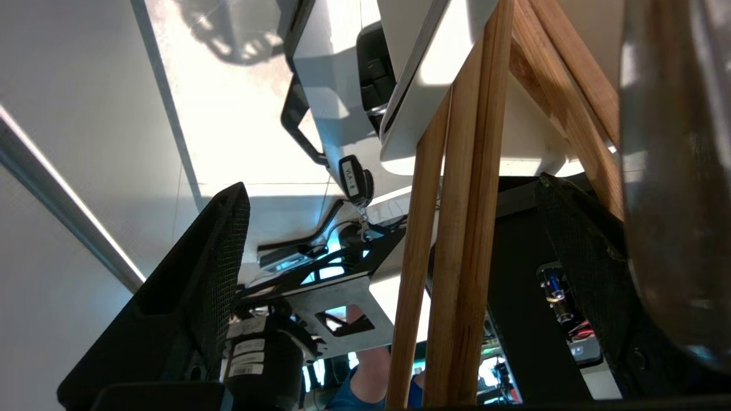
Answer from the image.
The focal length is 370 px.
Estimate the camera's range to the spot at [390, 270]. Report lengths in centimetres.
Approx. 39 centimetres
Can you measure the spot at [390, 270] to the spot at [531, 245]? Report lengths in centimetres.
Approx. 14 centimetres
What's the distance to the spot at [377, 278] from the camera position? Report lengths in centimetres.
Approx. 40 centimetres
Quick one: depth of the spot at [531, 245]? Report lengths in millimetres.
Approx. 359 millimetres
